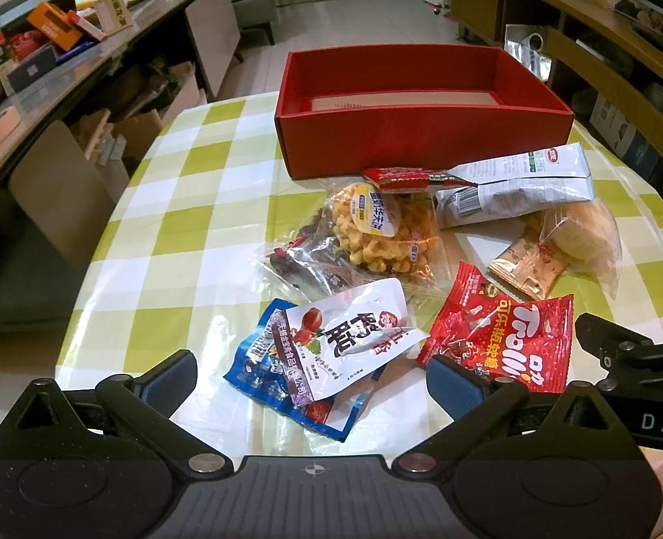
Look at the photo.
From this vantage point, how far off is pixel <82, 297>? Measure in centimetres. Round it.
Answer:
28 cm
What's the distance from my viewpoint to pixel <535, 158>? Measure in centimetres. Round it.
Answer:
25 cm
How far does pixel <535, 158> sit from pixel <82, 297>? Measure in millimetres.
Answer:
419 mm
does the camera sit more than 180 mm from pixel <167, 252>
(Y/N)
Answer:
Y
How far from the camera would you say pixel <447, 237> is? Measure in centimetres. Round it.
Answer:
28 cm
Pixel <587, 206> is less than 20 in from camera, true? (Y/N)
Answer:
Y
